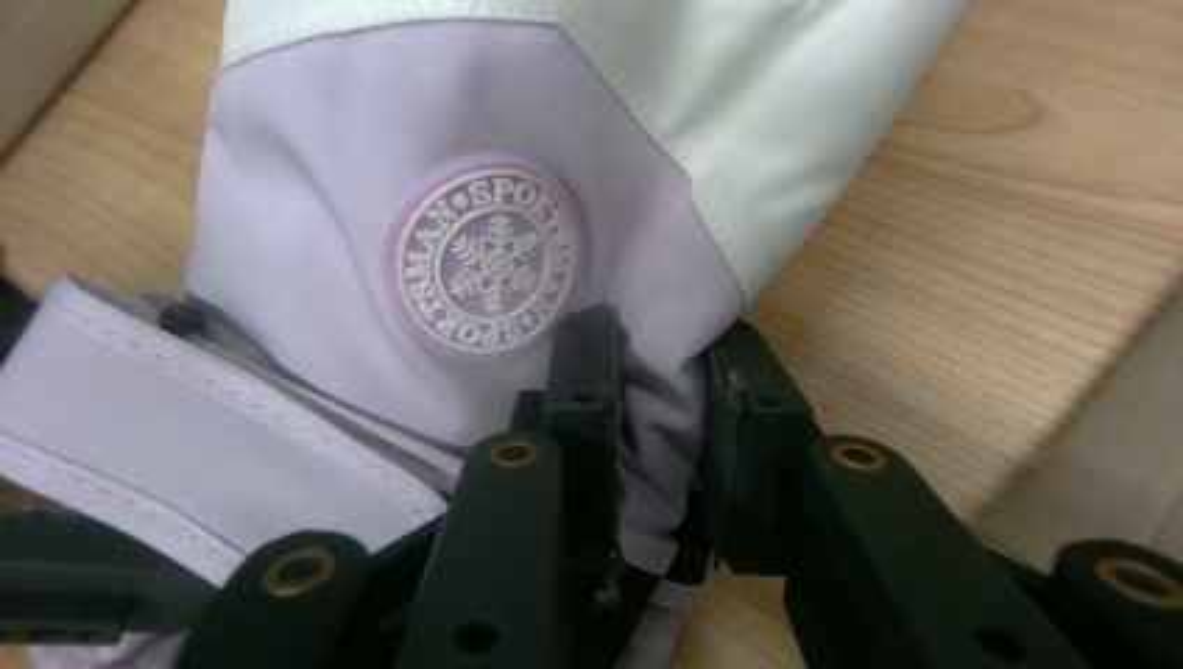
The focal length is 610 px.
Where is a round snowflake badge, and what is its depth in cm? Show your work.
Location: (484, 257)
Edges: (411, 317), (565, 202)
Size in pixels = sqrt((565 - 411)^2 + (317 - 202)^2) = 192 px
Actual size ≈ 2.7 cm
Distance from the camera = focal length * actual size / size in pixels = 610 * 2.7 / 192 = 8.6 cm
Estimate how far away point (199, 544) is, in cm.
7.9
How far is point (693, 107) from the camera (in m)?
0.084
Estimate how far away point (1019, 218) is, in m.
0.123
